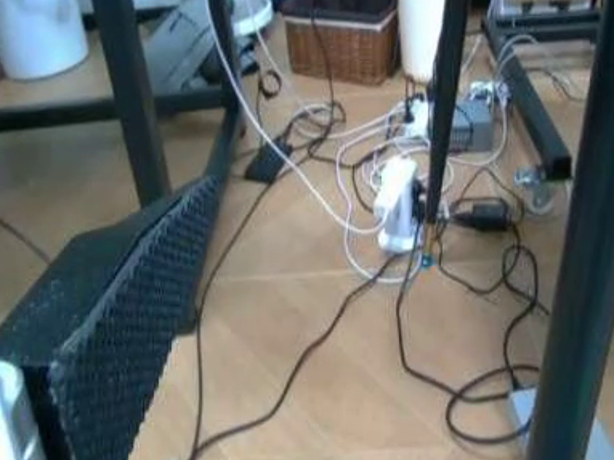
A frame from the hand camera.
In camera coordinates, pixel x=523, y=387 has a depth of 95 centimetres.
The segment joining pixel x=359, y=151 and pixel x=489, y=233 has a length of 50 centimetres.
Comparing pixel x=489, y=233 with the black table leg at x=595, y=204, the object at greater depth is pixel x=489, y=233.
